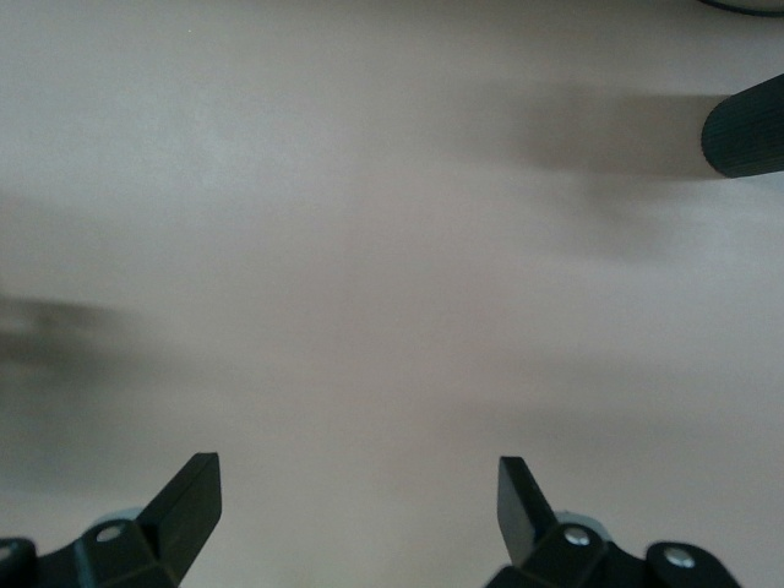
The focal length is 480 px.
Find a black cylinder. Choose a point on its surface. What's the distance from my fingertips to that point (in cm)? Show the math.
Where the fingertips would meet: at (363, 468), depth ≈ 16.4 cm
Black cylinder: at (744, 128), depth ≈ 46.8 cm
Forward = object depth − fingertip depth = 46.8 − 16.4 = 30.4 cm
Right of the fingertips ≈ 35.9 cm
Down from the fingertips ≈ -22.7 cm
Total distance = √(forward² + right² + down²) = √(30.4² + 35.9² + (-22.7)²) = 52.2 cm
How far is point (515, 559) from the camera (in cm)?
13.1
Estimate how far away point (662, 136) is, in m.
0.550
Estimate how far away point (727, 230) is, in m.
0.564
